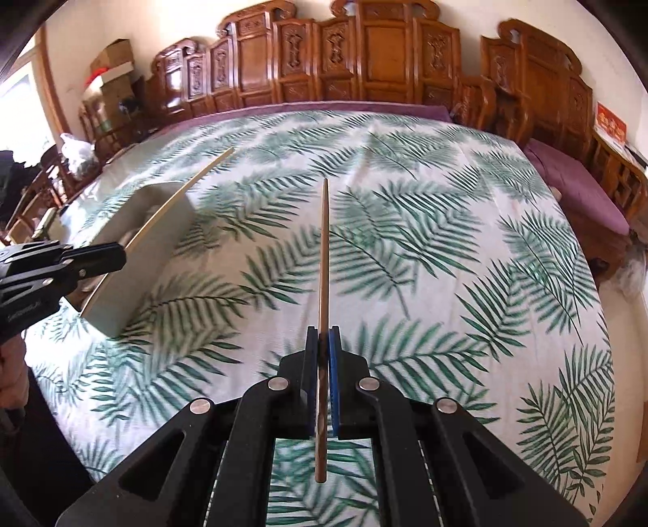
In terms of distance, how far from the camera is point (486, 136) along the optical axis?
42.5 centimetres

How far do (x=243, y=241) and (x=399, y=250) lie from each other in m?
0.164

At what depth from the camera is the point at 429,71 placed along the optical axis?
0.770 m

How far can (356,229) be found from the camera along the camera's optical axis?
0.255 m

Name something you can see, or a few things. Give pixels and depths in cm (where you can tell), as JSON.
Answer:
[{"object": "bag", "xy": [81, 150]}, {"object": "darker brown chopstick", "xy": [324, 251]}, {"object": "tray", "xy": [137, 259], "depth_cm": 21.2}]

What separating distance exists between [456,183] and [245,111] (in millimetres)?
1216

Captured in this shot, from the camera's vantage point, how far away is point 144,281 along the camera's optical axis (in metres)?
0.225

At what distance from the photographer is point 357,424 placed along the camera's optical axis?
0.219 ft

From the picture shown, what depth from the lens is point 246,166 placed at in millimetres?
378

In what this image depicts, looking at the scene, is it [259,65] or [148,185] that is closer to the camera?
[148,185]

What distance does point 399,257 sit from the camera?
227mm

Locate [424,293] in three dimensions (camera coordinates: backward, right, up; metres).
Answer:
(-0.200, 0.086, -0.017)

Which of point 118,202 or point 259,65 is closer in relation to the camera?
point 118,202

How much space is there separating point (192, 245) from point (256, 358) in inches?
6.66

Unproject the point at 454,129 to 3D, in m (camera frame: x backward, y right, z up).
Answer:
(-0.439, 0.299, 0.328)

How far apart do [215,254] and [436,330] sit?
0.753 ft

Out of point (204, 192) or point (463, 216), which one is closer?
point (463, 216)

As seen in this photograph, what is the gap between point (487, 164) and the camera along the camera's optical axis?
33.5 cm
